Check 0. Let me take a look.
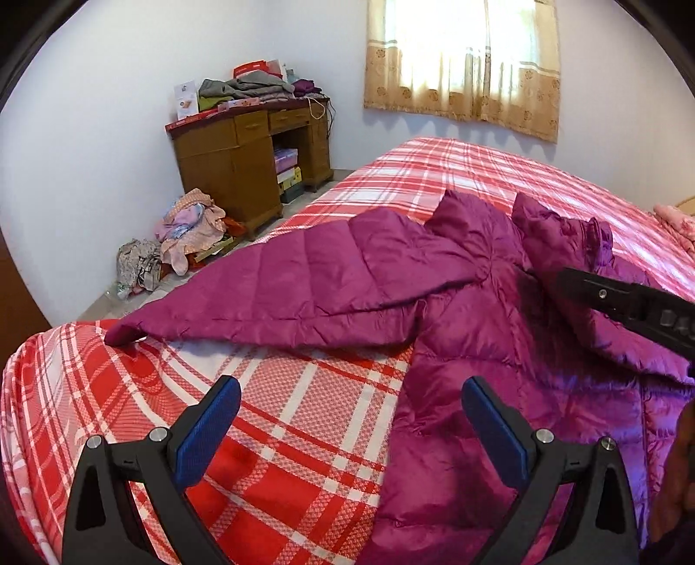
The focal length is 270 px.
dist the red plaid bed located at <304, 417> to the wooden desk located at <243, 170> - 56.4 in
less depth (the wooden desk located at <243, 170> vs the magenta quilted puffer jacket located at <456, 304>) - The magenta quilted puffer jacket
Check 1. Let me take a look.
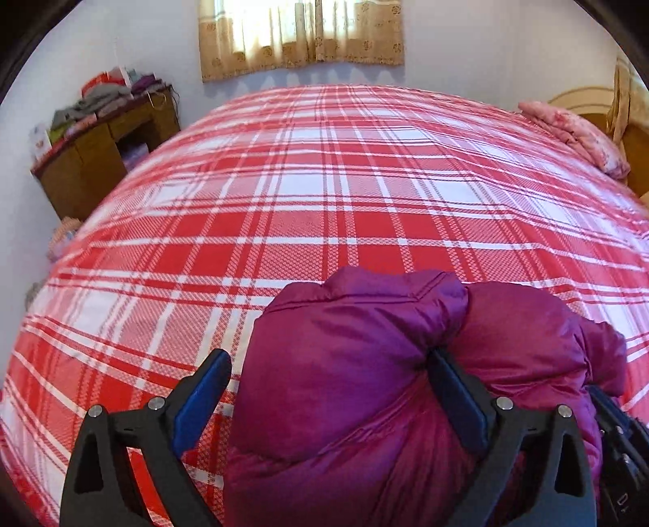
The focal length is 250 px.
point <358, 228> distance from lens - 7.5 in
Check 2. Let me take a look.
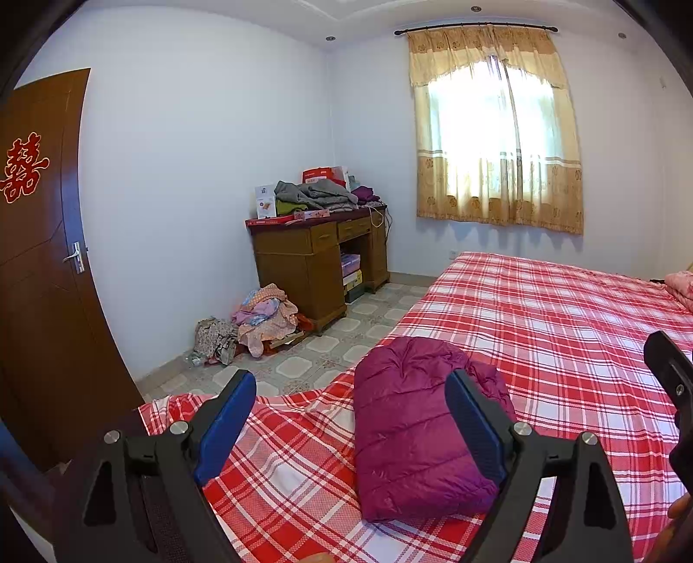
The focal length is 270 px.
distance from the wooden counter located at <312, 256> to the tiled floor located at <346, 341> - 23.0 in
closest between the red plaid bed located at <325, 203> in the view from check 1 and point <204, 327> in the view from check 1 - Point <204, 327> in the view from check 1
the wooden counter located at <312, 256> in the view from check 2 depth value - 64.7 in
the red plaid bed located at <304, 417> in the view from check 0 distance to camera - 5.5 in
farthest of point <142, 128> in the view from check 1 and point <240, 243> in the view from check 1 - Point <142, 128> in the view from check 1
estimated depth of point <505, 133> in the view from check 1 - 16.5 in
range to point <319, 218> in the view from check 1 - 7.8 in
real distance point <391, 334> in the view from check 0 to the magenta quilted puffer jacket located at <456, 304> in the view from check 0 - 1.8 in
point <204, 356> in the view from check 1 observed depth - 4.9 in
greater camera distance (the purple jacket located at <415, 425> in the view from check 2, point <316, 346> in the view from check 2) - Point <316, 346> in the view from check 2
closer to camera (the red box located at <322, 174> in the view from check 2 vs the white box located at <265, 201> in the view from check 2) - The white box
